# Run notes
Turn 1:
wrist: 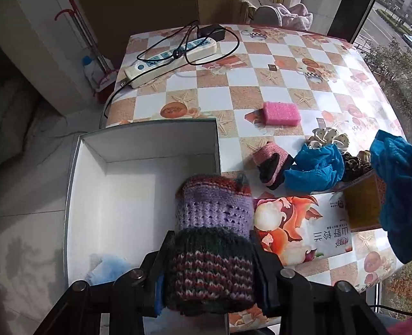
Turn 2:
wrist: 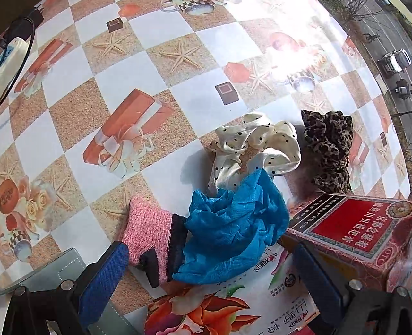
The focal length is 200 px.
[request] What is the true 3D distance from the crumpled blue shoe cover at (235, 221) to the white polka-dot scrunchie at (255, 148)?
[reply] My estimate is 7.6 cm.
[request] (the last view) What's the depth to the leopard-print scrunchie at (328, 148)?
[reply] 17.8 cm or so.
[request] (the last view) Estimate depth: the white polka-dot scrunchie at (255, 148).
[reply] Estimated at 17.4 cm.
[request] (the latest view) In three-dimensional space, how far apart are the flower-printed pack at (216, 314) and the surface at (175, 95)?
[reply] Looks like 21.0 cm.
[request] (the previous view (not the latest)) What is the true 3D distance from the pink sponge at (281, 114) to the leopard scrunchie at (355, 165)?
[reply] Around 16.5 cm, point to point.
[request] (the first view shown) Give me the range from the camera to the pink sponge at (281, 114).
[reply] 34.1 cm from the camera.
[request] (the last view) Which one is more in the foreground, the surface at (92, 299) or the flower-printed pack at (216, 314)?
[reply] It's the surface at (92, 299).
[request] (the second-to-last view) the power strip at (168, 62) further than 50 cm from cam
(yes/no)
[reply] no
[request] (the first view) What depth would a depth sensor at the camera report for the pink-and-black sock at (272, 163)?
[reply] Close to 27.8 cm.
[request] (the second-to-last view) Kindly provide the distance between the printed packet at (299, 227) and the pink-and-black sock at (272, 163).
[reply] It comes to 10.1 cm.
